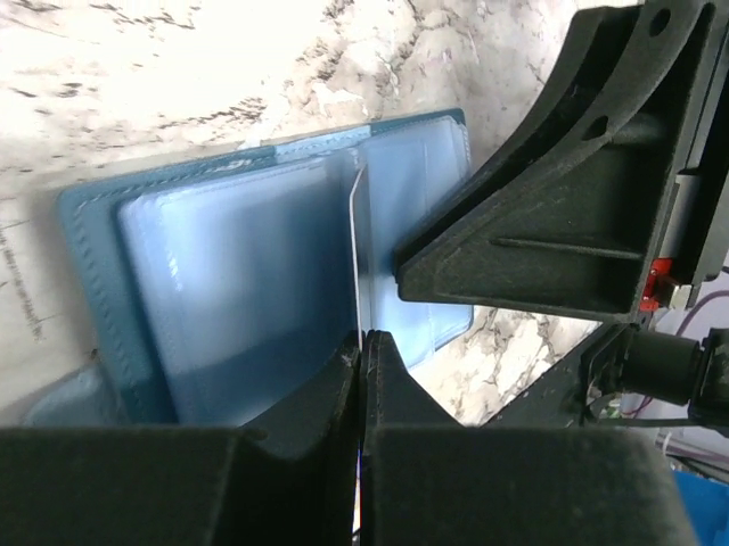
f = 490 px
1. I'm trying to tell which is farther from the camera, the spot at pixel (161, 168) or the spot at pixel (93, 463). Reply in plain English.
The spot at pixel (161, 168) is the more distant one.
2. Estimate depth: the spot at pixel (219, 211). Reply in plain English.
Its depth is about 13.0 cm.
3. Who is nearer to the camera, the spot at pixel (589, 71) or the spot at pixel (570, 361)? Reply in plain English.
The spot at pixel (589, 71) is in front.
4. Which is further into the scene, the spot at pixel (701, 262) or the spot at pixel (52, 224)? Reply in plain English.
That would be the spot at pixel (701, 262).
